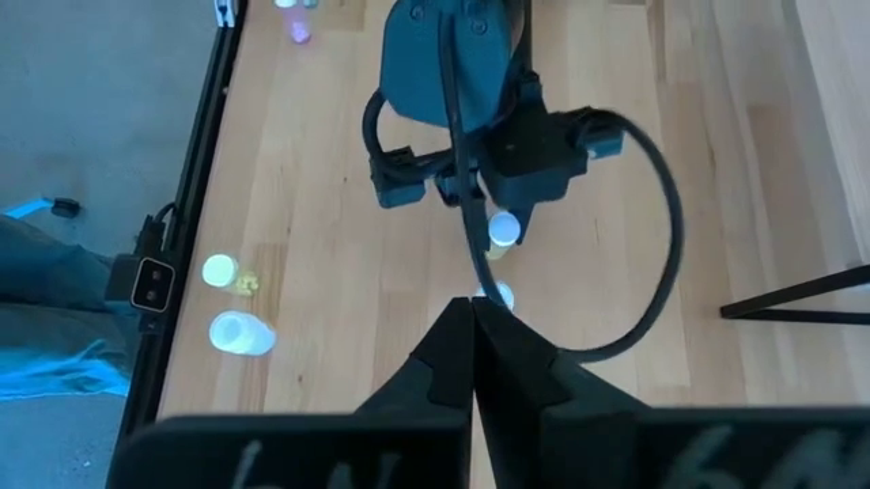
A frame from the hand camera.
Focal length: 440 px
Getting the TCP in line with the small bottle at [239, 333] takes 16.7 cm to the left and 13.7 cm down.
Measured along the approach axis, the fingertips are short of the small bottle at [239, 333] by 20.3 cm.
